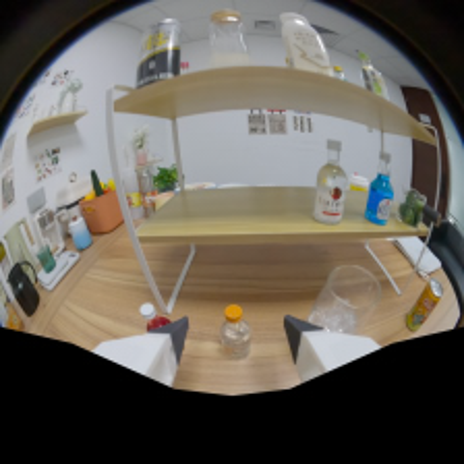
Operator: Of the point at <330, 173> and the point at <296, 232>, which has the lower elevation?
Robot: the point at <296, 232>
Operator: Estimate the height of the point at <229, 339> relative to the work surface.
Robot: approximately 0.063 m
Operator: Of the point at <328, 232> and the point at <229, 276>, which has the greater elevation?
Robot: the point at <328, 232>
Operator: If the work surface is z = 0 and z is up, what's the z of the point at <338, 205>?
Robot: approximately 0.185 m
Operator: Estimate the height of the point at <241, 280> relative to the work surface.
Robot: approximately 0.000 m
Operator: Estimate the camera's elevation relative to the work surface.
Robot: approximately 0.249 m
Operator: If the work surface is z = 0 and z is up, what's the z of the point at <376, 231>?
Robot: approximately 0.159 m
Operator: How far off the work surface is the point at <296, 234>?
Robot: approximately 0.156 m
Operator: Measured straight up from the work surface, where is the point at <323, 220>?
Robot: approximately 0.165 m
